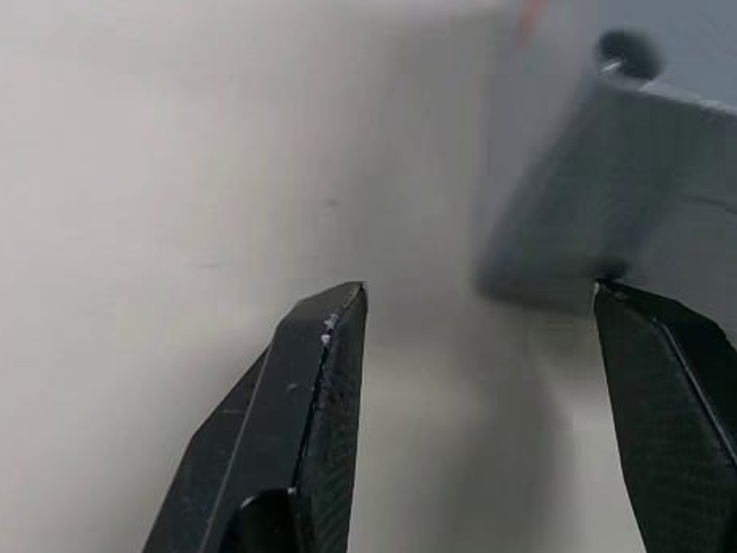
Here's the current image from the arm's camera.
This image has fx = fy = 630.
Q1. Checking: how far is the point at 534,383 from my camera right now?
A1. I'd say 11.7 cm.

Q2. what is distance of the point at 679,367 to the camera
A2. About 6.7 cm.

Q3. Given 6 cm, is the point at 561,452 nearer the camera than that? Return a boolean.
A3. False

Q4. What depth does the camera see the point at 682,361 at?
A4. 6.7 cm, roughly.

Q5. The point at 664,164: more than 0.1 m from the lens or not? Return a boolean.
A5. False

